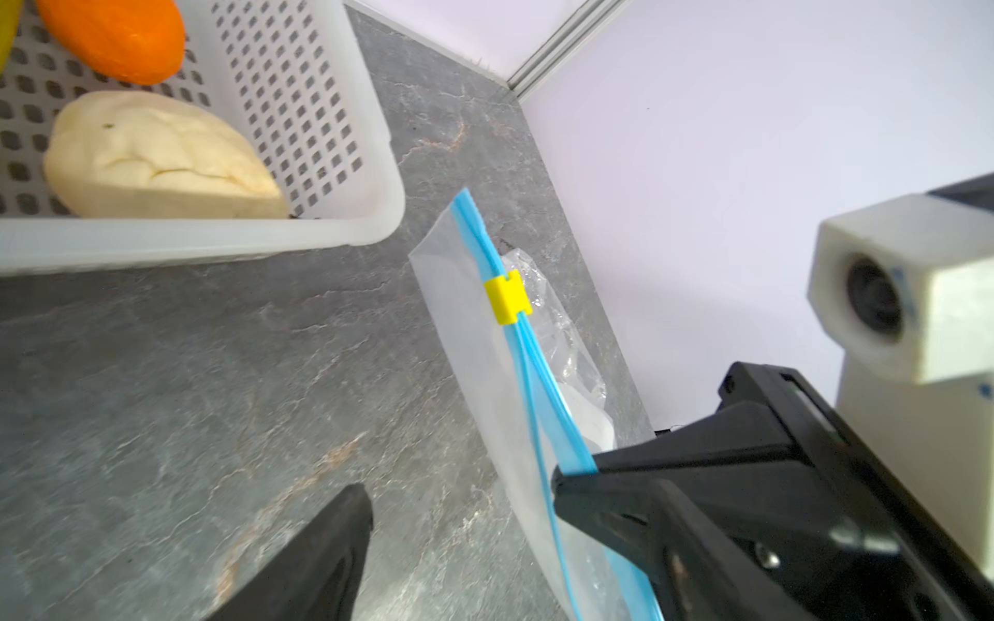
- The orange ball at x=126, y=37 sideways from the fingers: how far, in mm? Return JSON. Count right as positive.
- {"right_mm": -192}
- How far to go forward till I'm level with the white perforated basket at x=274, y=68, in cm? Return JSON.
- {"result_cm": 20.1}
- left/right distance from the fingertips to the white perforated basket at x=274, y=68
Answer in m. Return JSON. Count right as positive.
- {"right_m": -0.142}
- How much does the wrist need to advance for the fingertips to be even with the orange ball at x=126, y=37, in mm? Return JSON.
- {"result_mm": 160}
